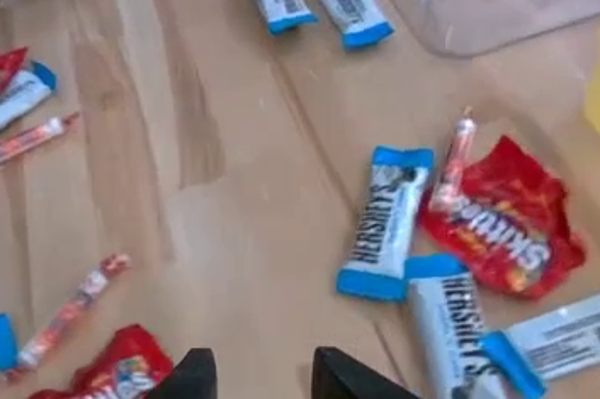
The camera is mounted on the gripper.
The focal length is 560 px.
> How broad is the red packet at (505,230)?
6.6 cm.
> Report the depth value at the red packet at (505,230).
27.6 cm.
